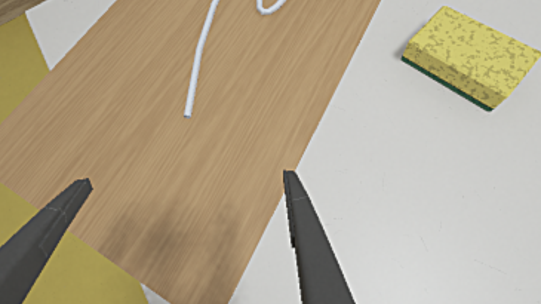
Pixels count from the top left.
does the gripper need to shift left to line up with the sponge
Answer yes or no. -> no
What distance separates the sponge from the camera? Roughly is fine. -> 260 mm
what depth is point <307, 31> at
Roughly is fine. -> 330 mm
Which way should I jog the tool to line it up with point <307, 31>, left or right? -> right
